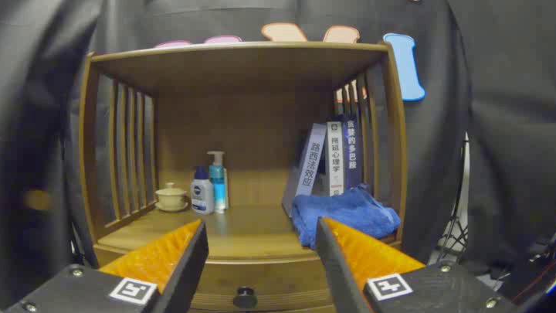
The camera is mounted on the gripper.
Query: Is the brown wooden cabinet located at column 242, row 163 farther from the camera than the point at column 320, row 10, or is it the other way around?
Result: That's the point at column 320, row 10.
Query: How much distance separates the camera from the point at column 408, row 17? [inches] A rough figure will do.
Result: Depth: 34 inches.
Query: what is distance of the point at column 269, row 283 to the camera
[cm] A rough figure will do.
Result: Its depth is about 37 centimeters.
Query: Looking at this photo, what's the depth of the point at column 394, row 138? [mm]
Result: That's 402 millimeters.
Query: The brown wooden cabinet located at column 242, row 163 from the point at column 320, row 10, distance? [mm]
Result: roughly 723 millimeters
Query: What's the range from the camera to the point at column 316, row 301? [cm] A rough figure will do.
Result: The point at column 316, row 301 sits about 37 centimeters away.
